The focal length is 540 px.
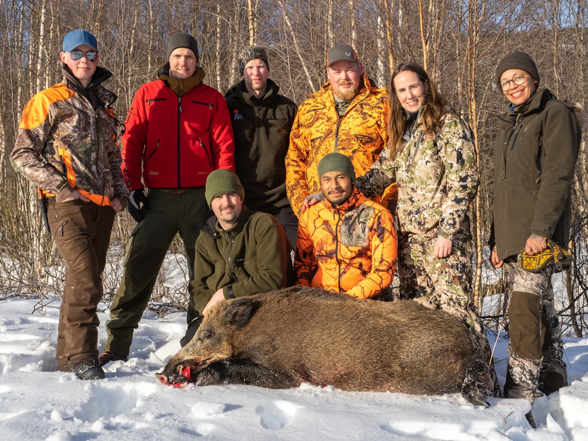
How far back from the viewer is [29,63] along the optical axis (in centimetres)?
1258

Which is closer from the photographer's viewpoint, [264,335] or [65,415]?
[65,415]

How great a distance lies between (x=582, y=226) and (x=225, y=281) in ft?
13.3

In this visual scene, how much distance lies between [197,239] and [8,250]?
5.31m

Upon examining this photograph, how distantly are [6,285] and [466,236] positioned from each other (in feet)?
21.9

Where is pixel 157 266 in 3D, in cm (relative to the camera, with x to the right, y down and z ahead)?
(-121, 41, 482)

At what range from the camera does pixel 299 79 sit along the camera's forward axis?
433 inches

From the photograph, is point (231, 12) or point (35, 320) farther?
point (231, 12)

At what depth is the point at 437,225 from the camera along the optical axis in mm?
4027

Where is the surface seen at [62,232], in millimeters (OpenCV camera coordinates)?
(-1677, 86, 3957)

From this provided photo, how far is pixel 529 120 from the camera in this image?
365cm

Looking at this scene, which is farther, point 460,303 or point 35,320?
point 35,320

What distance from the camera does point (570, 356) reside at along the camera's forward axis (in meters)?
4.84

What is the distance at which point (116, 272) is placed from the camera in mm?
7458

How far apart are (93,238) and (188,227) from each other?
88 cm

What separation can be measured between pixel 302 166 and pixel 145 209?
146cm

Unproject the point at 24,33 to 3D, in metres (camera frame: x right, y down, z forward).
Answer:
(-6.54, -4.54, 13.22)

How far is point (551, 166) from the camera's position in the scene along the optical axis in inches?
136

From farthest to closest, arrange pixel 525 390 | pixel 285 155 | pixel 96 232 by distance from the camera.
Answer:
1. pixel 285 155
2. pixel 96 232
3. pixel 525 390

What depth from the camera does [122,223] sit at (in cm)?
997

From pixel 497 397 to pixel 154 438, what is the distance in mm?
2286

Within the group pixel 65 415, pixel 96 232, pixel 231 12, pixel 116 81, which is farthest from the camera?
pixel 231 12

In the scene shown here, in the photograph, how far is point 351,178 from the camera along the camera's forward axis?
4.25 meters
